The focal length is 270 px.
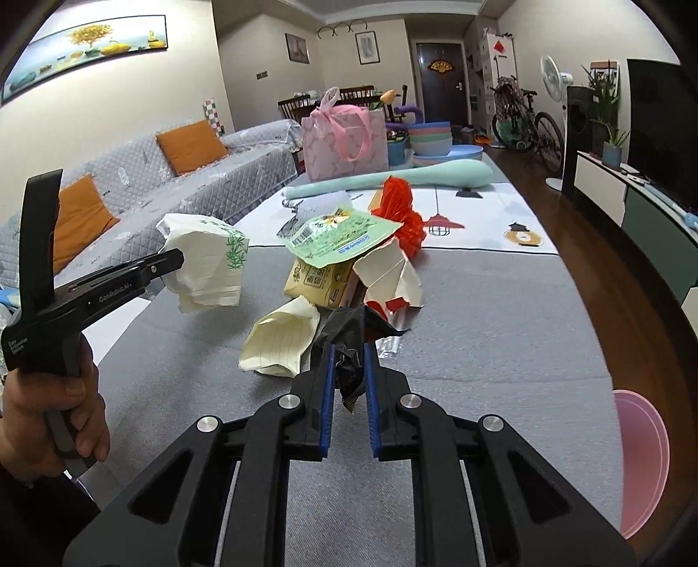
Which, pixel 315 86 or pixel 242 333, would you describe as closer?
pixel 242 333

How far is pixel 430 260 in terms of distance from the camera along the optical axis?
0.324 meters

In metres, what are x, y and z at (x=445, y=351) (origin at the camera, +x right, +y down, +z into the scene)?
(0.083, 0.056, 0.216)

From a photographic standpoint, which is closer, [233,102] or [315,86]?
[233,102]

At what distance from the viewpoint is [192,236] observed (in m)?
0.212

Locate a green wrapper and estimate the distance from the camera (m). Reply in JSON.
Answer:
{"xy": [340, 238], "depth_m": 0.284}

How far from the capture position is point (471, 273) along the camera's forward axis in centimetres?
29.3

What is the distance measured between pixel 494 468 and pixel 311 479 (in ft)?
0.468

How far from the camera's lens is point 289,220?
1.607 ft

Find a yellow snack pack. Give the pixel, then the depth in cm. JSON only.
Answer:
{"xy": [319, 279], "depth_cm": 26.7}

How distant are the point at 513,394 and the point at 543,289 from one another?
149 mm

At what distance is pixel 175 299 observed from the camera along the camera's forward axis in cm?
34.1

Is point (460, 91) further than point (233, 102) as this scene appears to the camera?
Yes

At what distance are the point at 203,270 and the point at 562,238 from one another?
1.532 metres

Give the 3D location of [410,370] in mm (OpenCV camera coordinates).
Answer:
(50, 69, 208)

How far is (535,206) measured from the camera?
1.367 meters

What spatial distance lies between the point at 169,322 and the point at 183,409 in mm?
154

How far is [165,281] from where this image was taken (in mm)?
205

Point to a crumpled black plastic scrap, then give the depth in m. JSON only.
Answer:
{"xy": [349, 340], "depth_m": 0.127}

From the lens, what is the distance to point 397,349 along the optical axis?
0.743ft
